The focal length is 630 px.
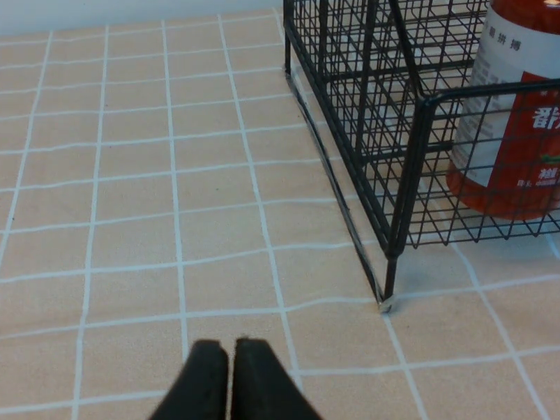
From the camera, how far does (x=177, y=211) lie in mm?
358

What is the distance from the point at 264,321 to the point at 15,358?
0.381ft

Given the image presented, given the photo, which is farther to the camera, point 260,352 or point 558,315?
point 558,315

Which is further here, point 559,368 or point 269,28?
point 269,28

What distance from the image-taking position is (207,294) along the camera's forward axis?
0.31m

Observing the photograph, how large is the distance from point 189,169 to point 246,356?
294mm

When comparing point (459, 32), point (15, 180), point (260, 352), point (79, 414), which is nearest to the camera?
point (260, 352)

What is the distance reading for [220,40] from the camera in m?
0.52

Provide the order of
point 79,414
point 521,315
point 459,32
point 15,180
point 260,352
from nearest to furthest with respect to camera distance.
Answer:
point 260,352 → point 79,414 → point 521,315 → point 15,180 → point 459,32

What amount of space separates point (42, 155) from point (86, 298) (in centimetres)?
13.3

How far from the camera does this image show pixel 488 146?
305 millimetres

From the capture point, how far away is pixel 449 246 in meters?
0.34

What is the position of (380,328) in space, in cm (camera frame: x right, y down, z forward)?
(4.7, 5.6, 29.9)

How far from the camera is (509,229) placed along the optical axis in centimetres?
33.9

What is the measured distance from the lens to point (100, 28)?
539 mm

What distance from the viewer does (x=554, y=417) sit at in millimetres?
269

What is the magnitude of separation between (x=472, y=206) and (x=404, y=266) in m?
0.04

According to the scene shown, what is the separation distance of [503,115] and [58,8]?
396 millimetres

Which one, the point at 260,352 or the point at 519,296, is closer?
the point at 260,352

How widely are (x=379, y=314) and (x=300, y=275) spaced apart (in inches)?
1.72

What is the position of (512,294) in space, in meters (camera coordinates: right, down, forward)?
(0.113, 0.041, 0.320)

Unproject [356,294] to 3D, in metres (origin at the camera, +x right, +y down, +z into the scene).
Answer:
(0.038, 0.042, 0.315)

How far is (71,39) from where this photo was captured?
522 mm
